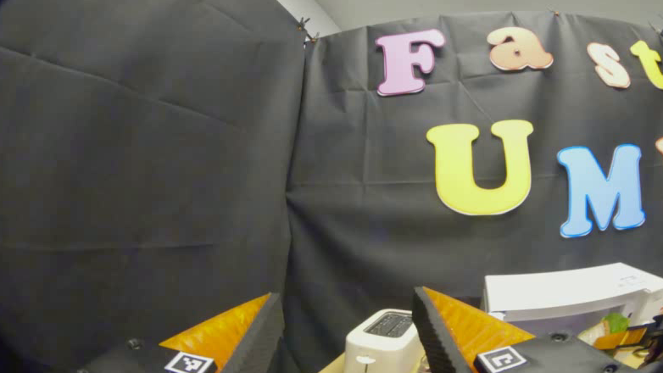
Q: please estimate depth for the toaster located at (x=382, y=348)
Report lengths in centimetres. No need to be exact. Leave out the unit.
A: 44
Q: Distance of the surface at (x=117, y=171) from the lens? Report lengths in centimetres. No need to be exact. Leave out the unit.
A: 47
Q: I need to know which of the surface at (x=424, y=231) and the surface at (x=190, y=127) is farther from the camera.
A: surface at (x=424, y=231)
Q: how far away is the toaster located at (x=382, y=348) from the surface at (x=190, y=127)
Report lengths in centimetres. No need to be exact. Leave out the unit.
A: 75
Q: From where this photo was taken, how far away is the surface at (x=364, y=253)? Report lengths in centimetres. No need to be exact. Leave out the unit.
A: 83
